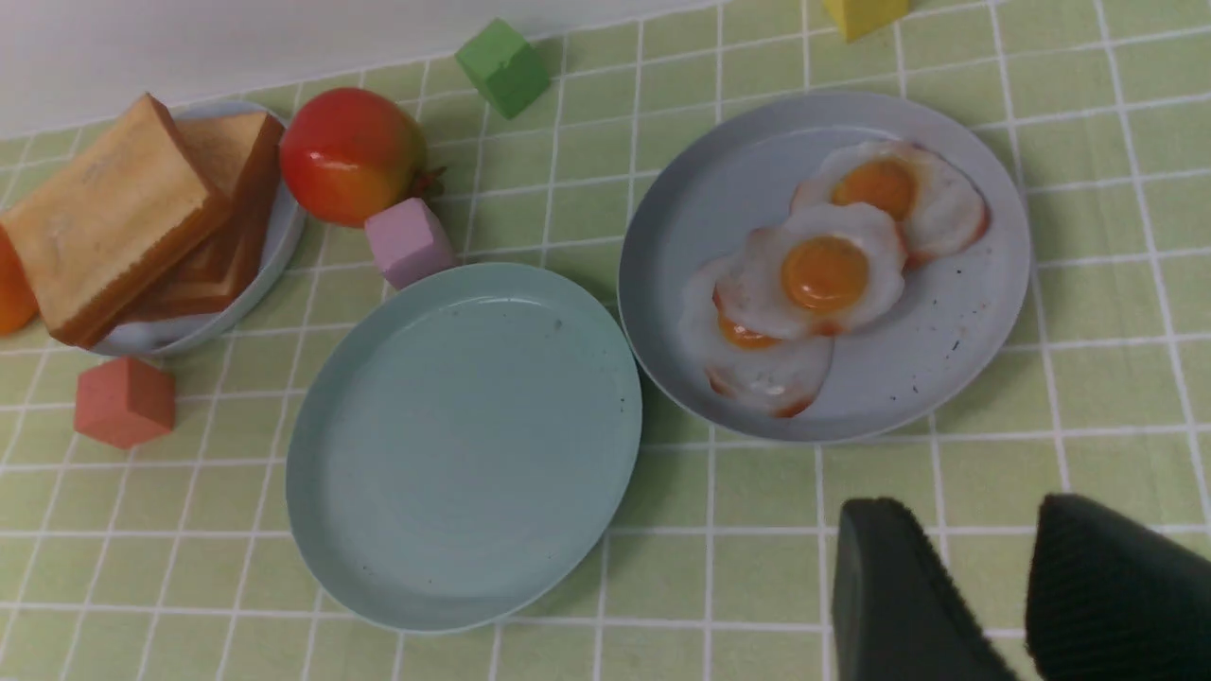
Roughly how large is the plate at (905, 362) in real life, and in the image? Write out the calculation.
Actual span ~ 18.6 cm
Edges: (620, 267), (1030, 267)
Apparent span = 1030 - 620 = 410 px
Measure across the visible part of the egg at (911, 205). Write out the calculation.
Actual span ~ 8.4 cm
Edges: (822, 163), (978, 238)
Apparent span = sqrt((978 - 822)**2 + (238 - 163)**2) = 173 px
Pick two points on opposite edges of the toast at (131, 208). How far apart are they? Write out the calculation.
Actual span ~ 11.3 cm
Edges: (34, 292), (190, 158)
Apparent span = sqrt((190 - 34)**2 + (292 - 158)**2) = 206 px
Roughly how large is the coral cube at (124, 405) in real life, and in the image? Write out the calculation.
Actual span ~ 5.4 cm
Edges: (124, 357), (124, 448)
Apparent span = 448 - 357 = 91 px
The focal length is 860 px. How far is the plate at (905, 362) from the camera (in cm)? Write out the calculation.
Depth = focal length * actual span / apparent span = 860 * 18.6 / 410 = 39.0 cm
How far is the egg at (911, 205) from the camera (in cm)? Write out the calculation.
Depth = focal length * actual span / apparent span = 860 * 8.4 / 173 = 41.8 cm
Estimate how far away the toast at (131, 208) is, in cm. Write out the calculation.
Depth = focal length * actual span / apparent span = 860 * 11.3 / 206 = 47.2 cm
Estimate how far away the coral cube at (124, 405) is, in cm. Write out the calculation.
Depth = focal length * actual span / apparent span = 860 * 5.4 / 91 = 51.0 cm
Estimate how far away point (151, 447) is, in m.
0.493
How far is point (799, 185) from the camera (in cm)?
43.1
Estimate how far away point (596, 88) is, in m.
0.507
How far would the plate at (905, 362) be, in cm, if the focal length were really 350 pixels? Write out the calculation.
Depth = focal length * actual span / apparent span = 350 * 18.6 / 410 = 15.9 cm
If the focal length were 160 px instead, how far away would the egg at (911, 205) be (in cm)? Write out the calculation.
Depth = focal length * actual span / apparent span = 160 * 8.4 / 173 = 7.8 cm
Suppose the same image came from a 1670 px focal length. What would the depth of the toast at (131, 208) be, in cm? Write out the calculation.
Depth = focal length * actual span / apparent span = 1670 * 11.3 / 206 = 91.6 cm
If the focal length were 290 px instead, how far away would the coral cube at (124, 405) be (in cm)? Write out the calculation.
Depth = focal length * actual span / apparent span = 290 * 5.4 / 91 = 17.2 cm
